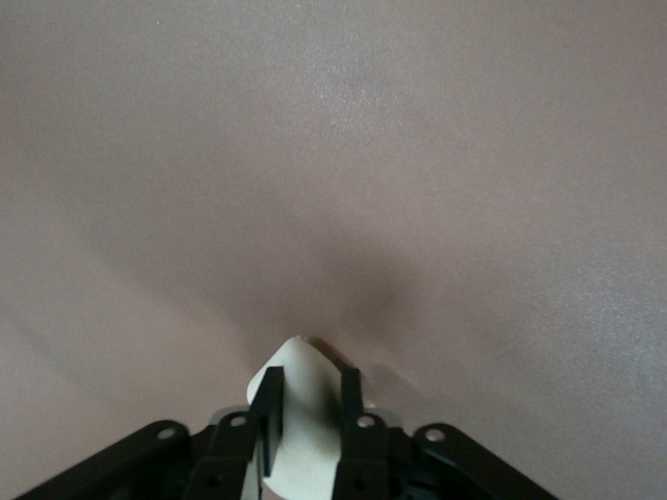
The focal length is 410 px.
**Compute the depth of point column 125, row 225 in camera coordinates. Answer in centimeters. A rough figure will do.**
19 cm.

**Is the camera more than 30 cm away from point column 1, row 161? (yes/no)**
No.

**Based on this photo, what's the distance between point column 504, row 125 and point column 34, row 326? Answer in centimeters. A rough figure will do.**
25 cm.

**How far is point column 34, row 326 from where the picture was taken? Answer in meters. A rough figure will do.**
0.22 m.

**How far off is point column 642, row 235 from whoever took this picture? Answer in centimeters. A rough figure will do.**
15 cm.

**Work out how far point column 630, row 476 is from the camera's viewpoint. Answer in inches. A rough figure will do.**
6 in.

